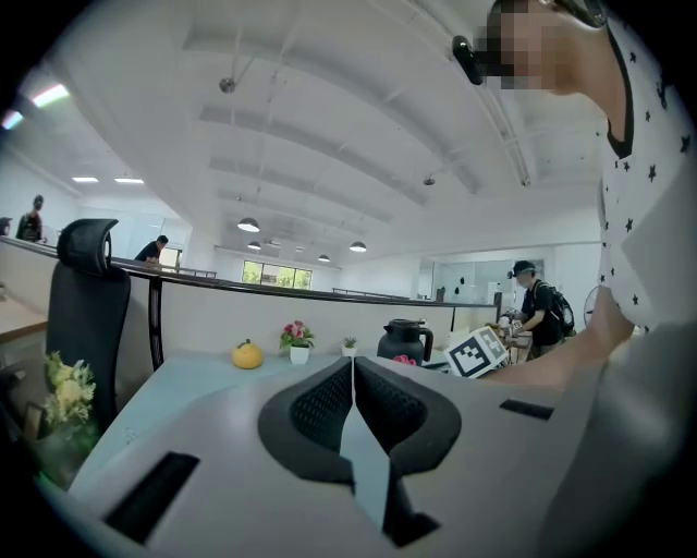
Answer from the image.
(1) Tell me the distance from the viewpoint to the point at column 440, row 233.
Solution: 394 centimeters
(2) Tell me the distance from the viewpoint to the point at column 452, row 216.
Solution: 366 centimeters
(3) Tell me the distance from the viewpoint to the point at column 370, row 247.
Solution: 610 centimeters
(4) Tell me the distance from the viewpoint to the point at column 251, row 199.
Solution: 433 centimeters
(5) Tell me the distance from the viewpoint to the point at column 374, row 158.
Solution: 297 centimeters
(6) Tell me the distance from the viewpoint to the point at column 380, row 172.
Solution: 337 centimeters
